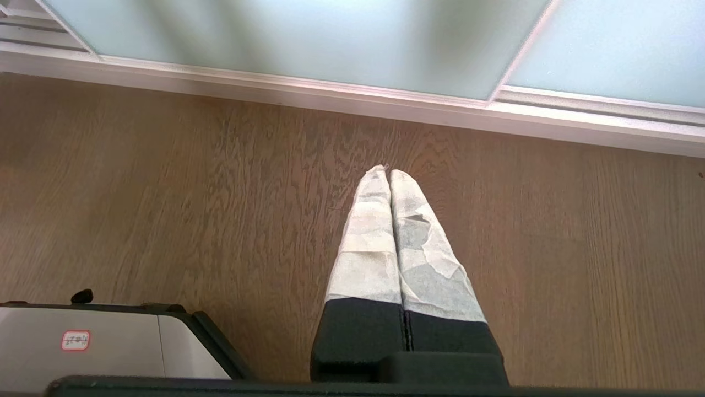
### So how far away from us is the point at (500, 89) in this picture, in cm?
66.3cm

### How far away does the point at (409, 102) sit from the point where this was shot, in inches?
28.8in

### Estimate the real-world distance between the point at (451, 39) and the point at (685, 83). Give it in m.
0.416m

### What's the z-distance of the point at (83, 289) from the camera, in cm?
69.2cm

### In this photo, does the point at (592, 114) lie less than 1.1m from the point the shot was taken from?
yes

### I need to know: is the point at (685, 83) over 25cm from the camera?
yes

